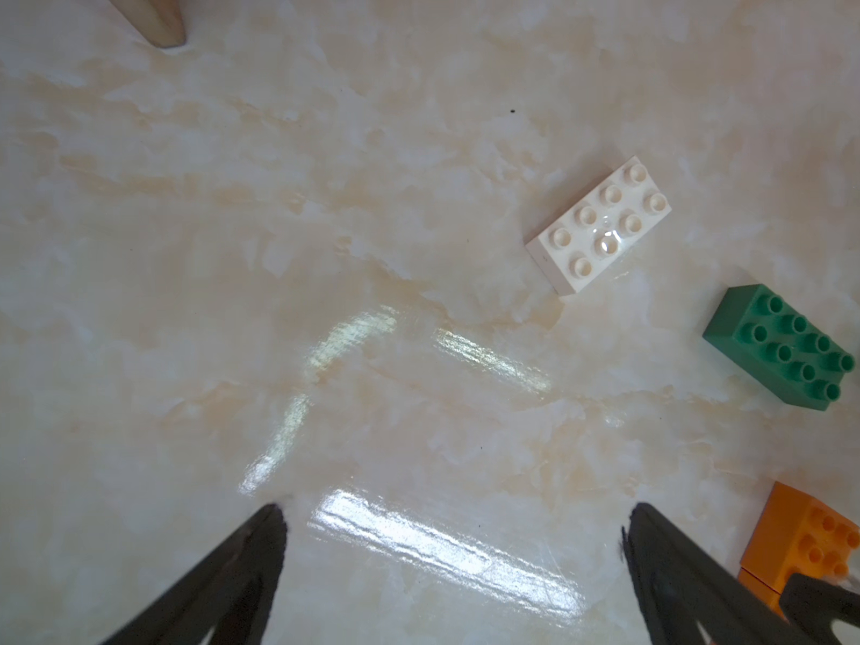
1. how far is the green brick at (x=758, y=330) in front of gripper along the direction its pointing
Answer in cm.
9.5
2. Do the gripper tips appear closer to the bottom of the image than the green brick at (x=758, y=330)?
yes
